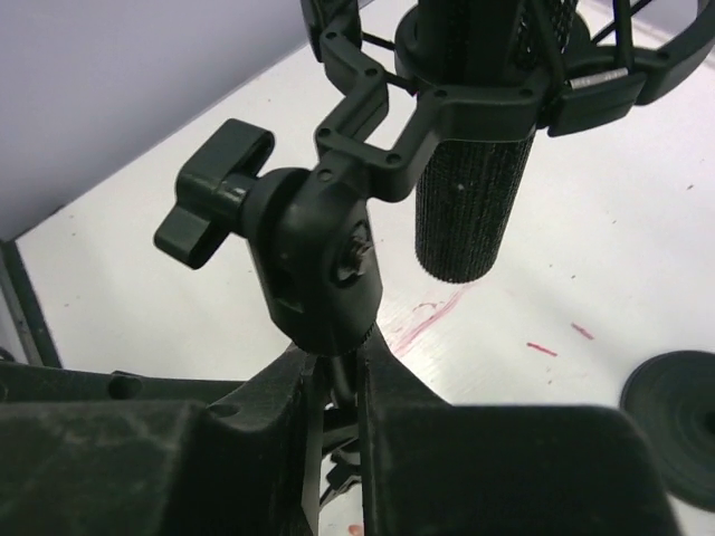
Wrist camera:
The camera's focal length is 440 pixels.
Can you estimate how far the spot at pixel 541,391 is from the spot at pixel 555,241? Use mm. -> Around 136 millimeters.
At what distance from the camera does the spot at pixel 273,343 appear? Use mm. -> Around 402 millimeters.
Quick one: depth of the spot at pixel 79,58? Use mm. -> Around 476 millimeters.
Compared to the spot at pixel 74,381, how much farther from the lens is the spot at pixel 170,19? Use mm. -> Around 380 millimeters.
What's the range from the camera to the spot at pixel 541,391? Use mm. -> Around 344 millimeters.
How much distance separates the camera from the spot at pixel 561,239? Use mm. -> Around 395 millimeters.
Say the depth of the spot at pixel 555,241. Use mm. -> Around 395 millimeters.
